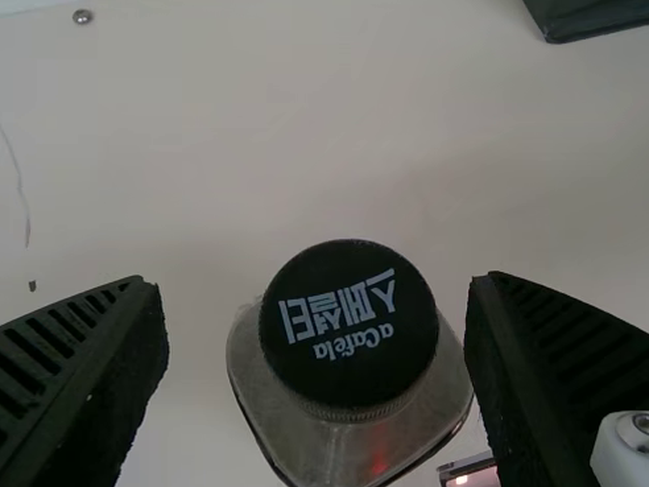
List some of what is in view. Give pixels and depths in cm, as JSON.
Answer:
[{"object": "coffee bottle", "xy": [347, 375], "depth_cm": 10.4}]

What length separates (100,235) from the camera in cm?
30.9

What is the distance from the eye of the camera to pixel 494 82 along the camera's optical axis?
13.53 inches

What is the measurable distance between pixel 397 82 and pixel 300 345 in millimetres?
278

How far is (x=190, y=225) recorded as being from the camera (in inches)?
12.17

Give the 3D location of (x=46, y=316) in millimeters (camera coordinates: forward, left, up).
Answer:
(102, 54, -14)

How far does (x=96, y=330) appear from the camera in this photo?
101 mm

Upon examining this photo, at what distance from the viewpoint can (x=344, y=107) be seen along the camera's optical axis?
340mm

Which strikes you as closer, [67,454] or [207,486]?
[67,454]

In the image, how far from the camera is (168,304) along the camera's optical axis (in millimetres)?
290

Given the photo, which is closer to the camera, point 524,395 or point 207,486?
point 524,395

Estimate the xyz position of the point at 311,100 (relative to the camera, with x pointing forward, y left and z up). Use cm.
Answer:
(34.3, 0.8, 9.5)

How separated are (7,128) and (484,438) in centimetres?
34.7

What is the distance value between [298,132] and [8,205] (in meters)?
0.182

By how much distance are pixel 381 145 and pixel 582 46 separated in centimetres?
16.8

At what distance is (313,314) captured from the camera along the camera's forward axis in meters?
0.110

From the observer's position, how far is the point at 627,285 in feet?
0.923

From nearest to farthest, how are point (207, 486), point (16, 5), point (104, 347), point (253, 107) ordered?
point (104, 347) < point (207, 486) < point (253, 107) < point (16, 5)
